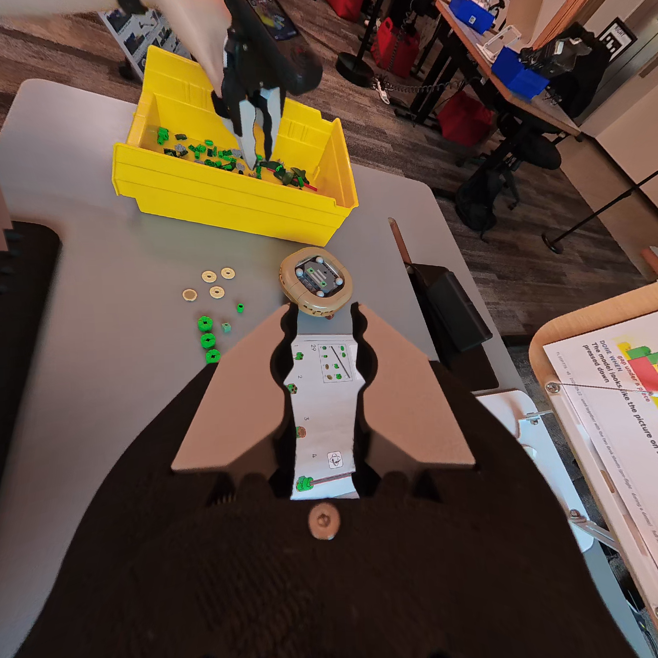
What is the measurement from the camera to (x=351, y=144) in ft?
6.80

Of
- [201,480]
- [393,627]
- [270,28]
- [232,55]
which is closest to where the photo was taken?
[393,627]

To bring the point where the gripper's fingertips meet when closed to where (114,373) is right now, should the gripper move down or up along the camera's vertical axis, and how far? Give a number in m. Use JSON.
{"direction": "down", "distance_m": 0.057}

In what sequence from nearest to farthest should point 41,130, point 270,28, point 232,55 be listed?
point 270,28
point 232,55
point 41,130

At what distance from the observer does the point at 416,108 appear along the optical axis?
2.74m

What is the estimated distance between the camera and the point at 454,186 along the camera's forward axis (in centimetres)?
240.2

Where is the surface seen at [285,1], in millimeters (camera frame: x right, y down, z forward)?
(-444, -3356, 2826)

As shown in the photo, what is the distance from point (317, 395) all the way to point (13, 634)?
11.23 inches

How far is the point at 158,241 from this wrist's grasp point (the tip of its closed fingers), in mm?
318

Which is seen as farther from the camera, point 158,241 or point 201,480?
point 158,241

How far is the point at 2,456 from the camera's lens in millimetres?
221

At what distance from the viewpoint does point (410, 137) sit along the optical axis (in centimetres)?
250.3

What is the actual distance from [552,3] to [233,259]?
6.70 m

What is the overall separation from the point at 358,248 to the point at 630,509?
0.46 metres

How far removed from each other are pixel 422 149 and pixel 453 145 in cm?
60.0

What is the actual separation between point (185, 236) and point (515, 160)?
9.993 ft

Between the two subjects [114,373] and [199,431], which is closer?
[199,431]

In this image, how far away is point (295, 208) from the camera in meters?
0.38

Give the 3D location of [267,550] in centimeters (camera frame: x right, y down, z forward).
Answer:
(-1.0, 3.7, 4.7)

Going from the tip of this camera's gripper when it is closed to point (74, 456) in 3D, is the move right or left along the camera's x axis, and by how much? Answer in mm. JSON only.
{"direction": "left", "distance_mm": 219}

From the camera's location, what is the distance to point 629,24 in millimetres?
4039

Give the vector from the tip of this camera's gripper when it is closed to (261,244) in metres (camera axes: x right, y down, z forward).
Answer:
(-0.102, -0.116, 0.268)

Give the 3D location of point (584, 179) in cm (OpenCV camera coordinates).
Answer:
(385.0, -225.2, 416.6)

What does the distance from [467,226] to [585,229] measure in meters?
2.18

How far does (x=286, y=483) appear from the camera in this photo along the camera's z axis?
0.28 meters

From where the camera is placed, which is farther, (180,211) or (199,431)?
(180,211)

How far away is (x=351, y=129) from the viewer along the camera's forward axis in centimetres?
215.9
